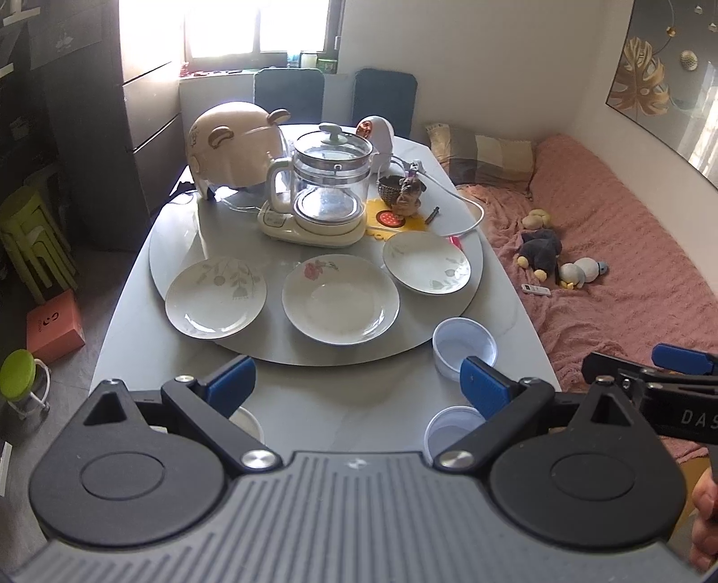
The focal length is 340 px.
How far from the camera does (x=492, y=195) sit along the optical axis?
5.688ft

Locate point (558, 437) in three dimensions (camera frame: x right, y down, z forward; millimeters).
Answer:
(45, 34, 61)

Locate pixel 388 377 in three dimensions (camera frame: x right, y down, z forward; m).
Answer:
(0.049, 0.149, 0.535)

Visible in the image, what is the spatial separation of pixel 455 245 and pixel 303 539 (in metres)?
0.768

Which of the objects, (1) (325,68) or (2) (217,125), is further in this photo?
(1) (325,68)

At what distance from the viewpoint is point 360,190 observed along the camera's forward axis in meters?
0.656

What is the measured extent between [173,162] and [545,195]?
7.058ft

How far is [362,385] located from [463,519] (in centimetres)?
49.2

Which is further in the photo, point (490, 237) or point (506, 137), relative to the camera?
point (506, 137)

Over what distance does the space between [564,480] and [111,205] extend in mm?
1924

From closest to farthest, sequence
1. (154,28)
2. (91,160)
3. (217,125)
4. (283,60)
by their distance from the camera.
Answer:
(217,125) → (154,28) → (91,160) → (283,60)

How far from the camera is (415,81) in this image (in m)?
1.618

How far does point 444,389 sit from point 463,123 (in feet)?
5.870

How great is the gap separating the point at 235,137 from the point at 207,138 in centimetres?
6.7

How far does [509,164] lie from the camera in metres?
1.810

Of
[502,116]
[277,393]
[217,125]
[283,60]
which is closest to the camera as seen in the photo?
[277,393]

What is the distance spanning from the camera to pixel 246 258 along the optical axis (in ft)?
2.169

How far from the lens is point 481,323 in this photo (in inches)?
25.24

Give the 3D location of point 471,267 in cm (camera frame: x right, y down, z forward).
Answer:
(25.2, -4.2, 72.9)

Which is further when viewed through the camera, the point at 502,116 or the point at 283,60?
the point at 502,116

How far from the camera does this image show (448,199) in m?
0.930

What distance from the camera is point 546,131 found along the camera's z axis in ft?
5.983

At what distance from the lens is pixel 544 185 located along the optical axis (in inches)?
69.27
